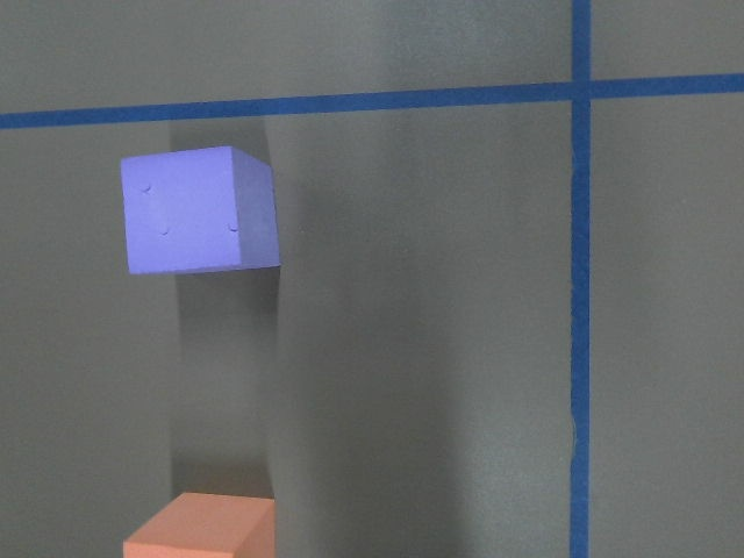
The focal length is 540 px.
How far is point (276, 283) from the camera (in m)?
0.328
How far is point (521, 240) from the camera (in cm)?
30.6
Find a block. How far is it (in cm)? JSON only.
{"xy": [200, 214], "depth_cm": 27.1}
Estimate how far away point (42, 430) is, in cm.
35.4
